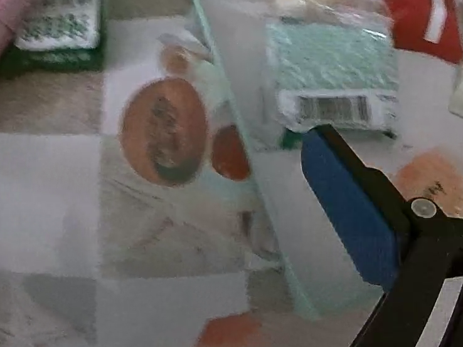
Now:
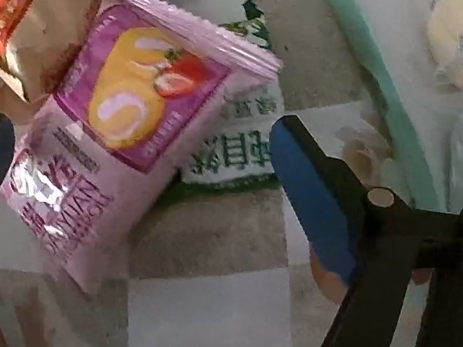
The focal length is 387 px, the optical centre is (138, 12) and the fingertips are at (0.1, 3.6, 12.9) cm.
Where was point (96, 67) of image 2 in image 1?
out of view
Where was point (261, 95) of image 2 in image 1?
out of view
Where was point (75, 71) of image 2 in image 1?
out of view
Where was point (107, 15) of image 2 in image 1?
out of view
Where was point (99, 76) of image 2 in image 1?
out of view
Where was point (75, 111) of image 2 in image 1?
out of view
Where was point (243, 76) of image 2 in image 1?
out of view
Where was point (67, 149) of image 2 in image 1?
out of view
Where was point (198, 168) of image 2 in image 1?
[28, 37]
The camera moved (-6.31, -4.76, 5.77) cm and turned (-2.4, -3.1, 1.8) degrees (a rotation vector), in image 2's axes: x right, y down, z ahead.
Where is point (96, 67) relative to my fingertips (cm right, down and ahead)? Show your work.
Same point in image 1: out of view, so can't triangulate
Depth by eye ≈ 11.7 cm
Right of the camera = (x - centre x) · depth / focal length = (96 - 138) · 11.7 / 387 = -1.3 cm
Down from the camera = (y - centre y) · depth / focal length = (67 - 12) · 11.7 / 387 = 1.7 cm
Offset = (right, down, depth) - fingertips = (-1.3, 1.7, 11.7) - (0.1, 3.6, 12.9) = (-1.4, -1.9, -1.2) cm
Between the fingers? no
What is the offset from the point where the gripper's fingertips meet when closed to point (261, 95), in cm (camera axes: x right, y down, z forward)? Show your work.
Same point in image 1: out of view, so can't triangulate
Depth by eye ≈ 13.5 cm
Right of the camera ≈ 4.5 cm
Down from the camera ≈ 3.1 cm
Offset = (right, down, depth) - fingertips = (4.5, 3.1, 13.5) - (0.1, 3.6, 12.9) = (4.4, -0.5, 0.6) cm
Between the fingers? maybe
